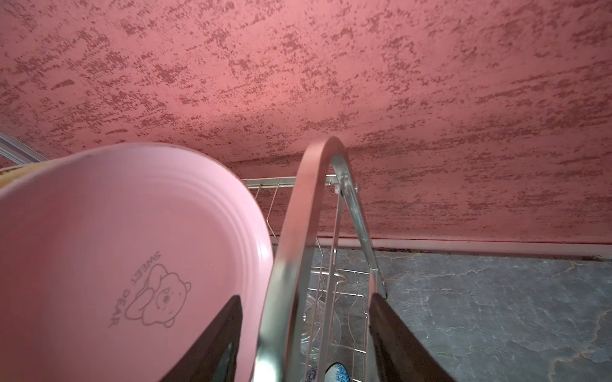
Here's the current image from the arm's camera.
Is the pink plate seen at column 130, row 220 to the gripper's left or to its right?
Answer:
left
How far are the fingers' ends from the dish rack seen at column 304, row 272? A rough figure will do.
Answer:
My estimate: 0.02 m.
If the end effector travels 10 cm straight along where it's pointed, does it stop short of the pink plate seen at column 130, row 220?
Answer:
No
